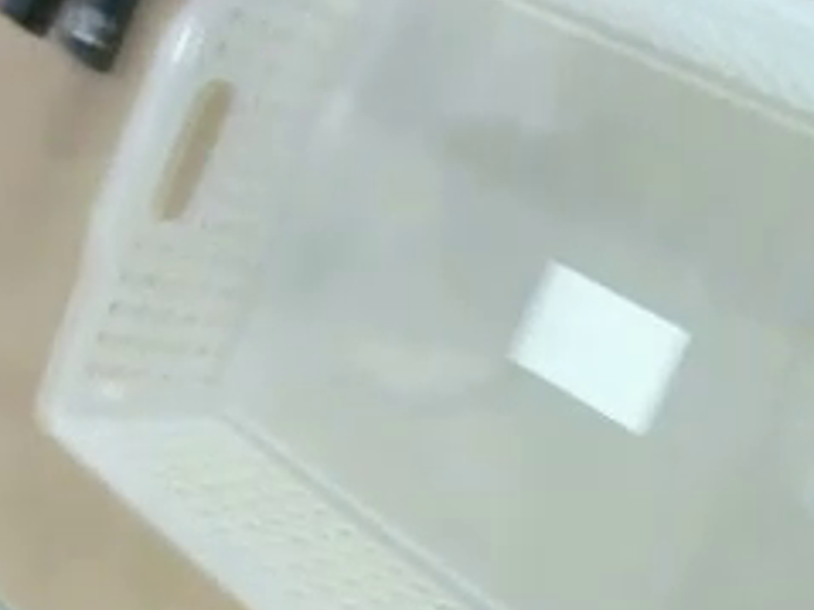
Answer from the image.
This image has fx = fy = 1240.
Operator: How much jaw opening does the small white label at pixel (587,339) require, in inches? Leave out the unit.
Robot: 1.4
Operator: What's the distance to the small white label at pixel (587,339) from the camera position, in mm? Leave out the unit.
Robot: 386
